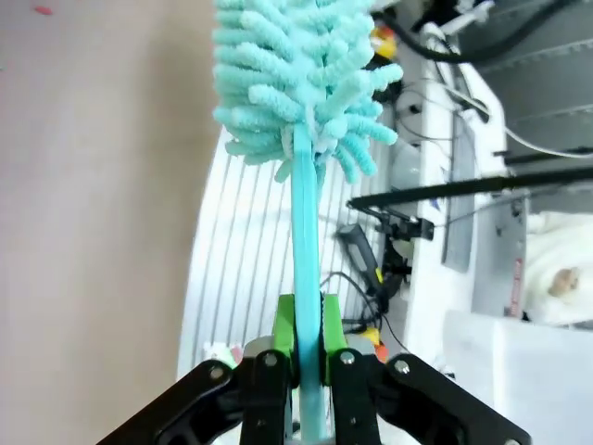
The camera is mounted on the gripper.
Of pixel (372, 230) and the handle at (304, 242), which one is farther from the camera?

Pixel (372, 230)

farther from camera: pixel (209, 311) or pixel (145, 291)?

Pixel (209, 311)

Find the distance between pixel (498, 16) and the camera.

92.3 inches

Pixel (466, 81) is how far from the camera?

36.6 inches

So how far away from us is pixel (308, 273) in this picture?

4.9 inches

